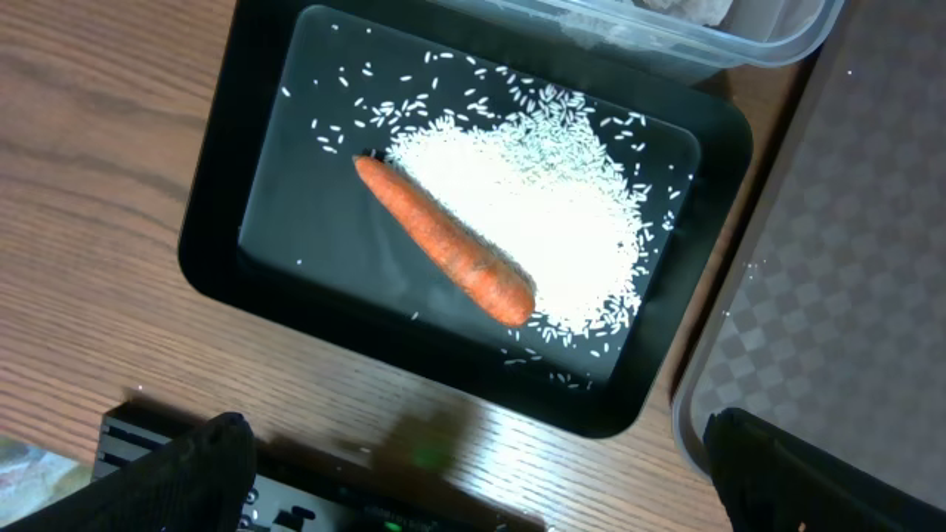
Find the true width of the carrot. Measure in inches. Roughly 0.9 inches
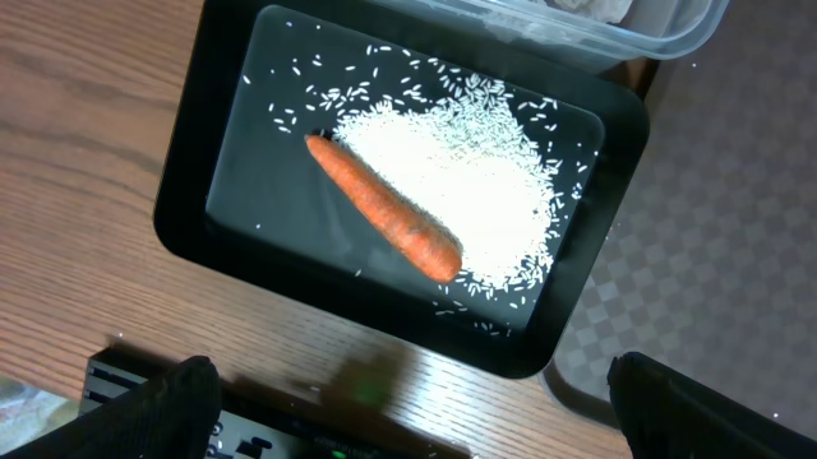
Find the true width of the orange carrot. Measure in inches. Roughly 1.0 inches
